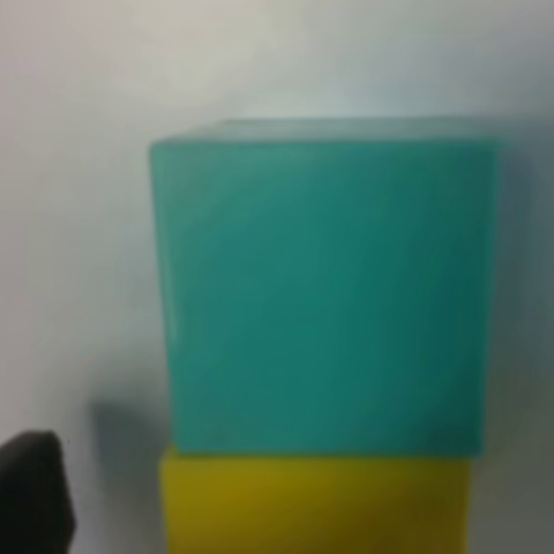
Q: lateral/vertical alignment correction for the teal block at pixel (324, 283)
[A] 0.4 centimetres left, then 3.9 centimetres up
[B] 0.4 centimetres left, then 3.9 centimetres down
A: [A] 0.4 centimetres left, then 3.9 centimetres up
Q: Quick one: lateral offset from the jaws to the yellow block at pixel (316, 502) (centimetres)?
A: 0.5 centimetres left.
